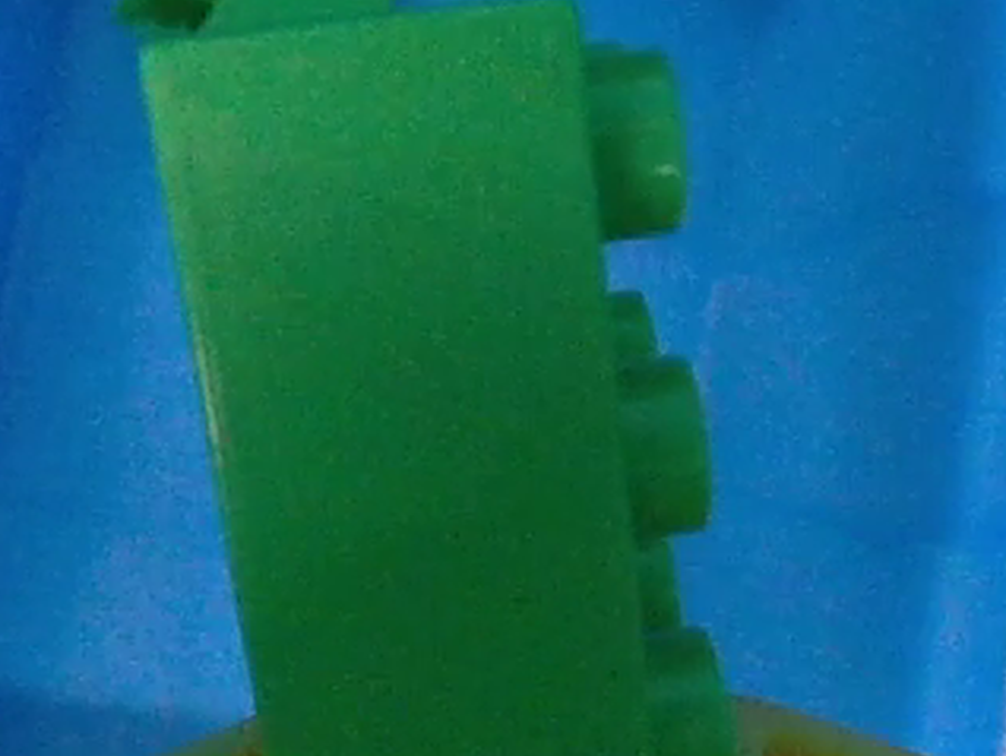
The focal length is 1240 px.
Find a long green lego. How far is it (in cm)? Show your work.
Location: (457, 431)
Opposite edges: (225, 505), (700, 415)
Size in the image = √((700 - 225)² + (505 - 415)²) = 483 px
Actual size ≈ 2.7 cm
Depth = focal length × actual size / size in the image = 1240 × 2.7 / 483 = 6.9 cm
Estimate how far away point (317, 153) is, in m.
0.060
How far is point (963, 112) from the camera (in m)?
0.138
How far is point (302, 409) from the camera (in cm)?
6.2
